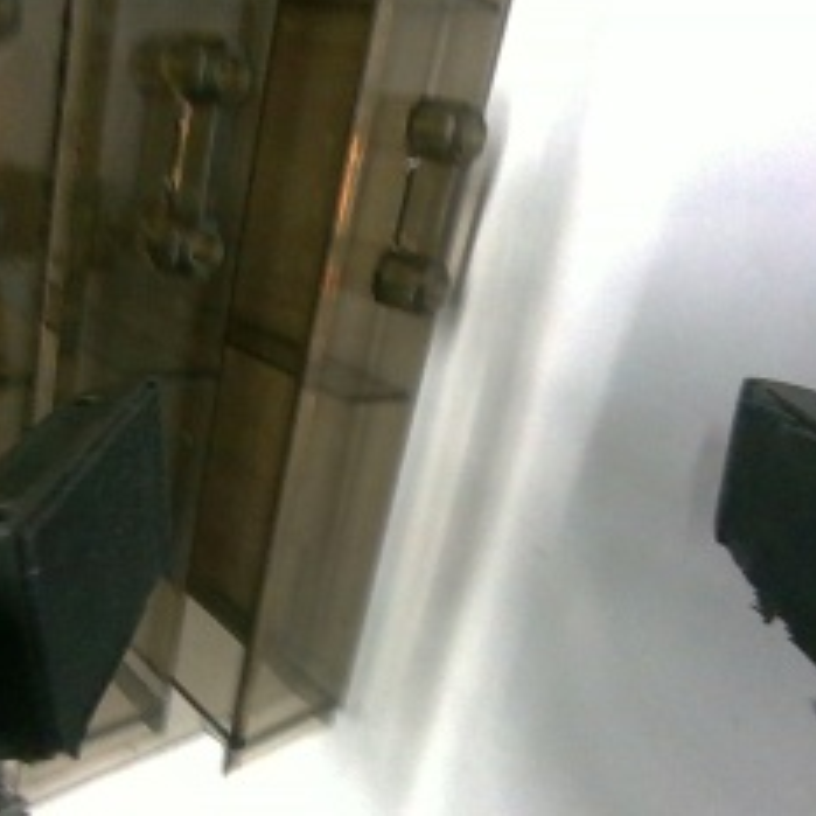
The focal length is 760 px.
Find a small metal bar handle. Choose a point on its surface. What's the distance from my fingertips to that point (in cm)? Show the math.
Where the fingertips would meet: at (439, 446), depth ≈ 11.4 cm
Small metal bar handle: at (443, 124), depth ≈ 12.4 cm
Ahead = object depth − fingertip depth = 12.4 − 11.4 = 1.0 cm
Right of the fingertips ≈ 0.2 cm
Down from the fingertips ≈ -5.2 cm
Straight-line distance = √(ahead² + right² + down²) = √(1.0² + 0.2² + (-5.2)²) = 5.3 cm
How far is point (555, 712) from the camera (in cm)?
14.0
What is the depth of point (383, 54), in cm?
11.9
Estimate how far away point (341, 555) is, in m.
0.157
